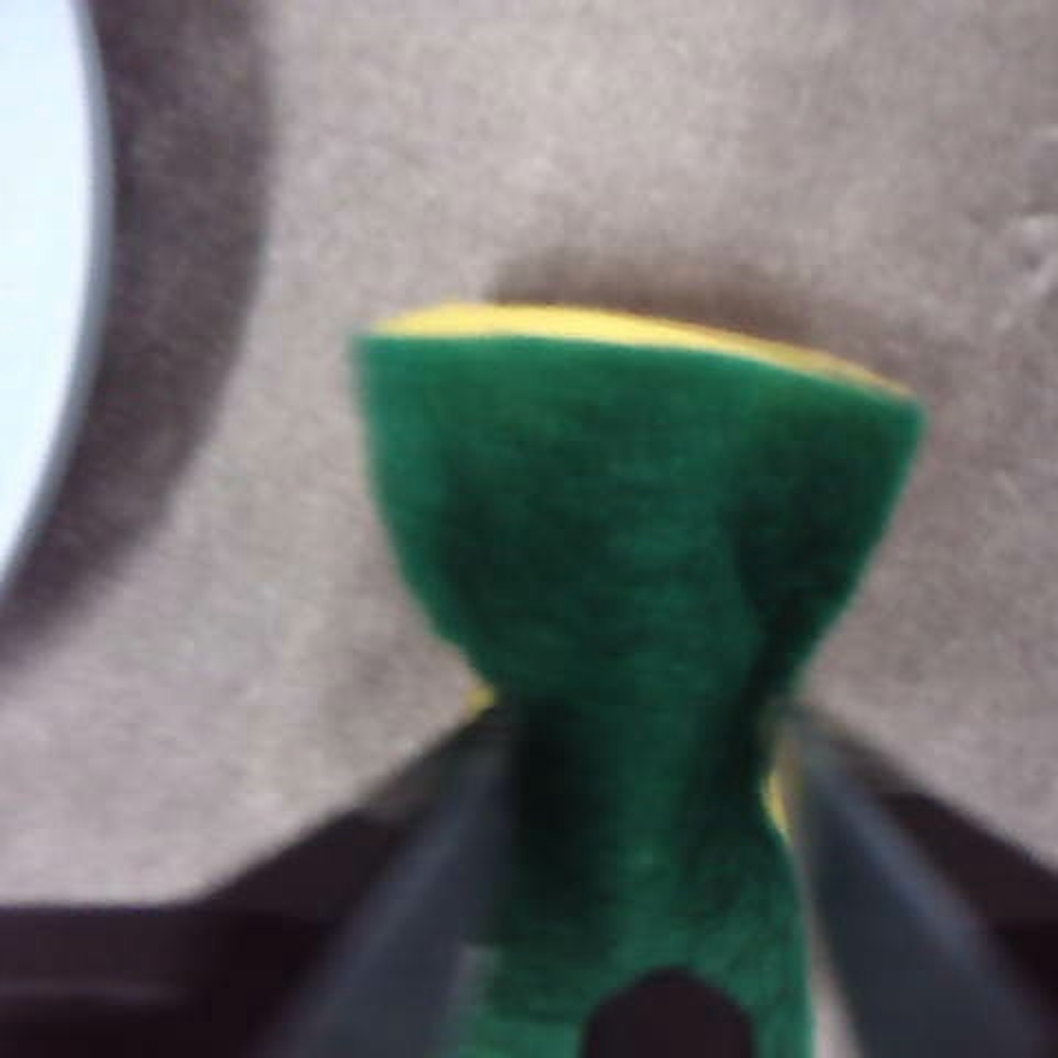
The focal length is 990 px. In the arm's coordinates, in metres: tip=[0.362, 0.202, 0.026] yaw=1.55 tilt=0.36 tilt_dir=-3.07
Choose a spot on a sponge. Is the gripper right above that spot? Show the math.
Sponge: at (638, 508)
Where the gripper would land: (651, 718)
Gap right in the picture: about -0.002 m
Gap up in the picture: about 0.029 m
Picture right, in the arm's axes = (cos(yaw), sin(yaw)) = (cos(1.55), sin(1.55)) = (0.021, 1.000)
Picture up, in the arm's axes = (-sin(yaw), cos(yaw)) = (-1.000, 0.021)
Move = gap right * picture right + gap up * picture up = -0.002 * (0.021, 1.000) + 0.029 * (-1.000, 0.021) = (-0.029, -0.001) m
Goal = tip + move = (0.362, 0.202) + (-0.029, -0.001) = (0.333, 0.201) m
Length of the move = sqrt((-0.029)^2 + (-0.001)^2) = 0.029 m
Lined up (within 0.02 m)? 0.029 >= 0.02, so no
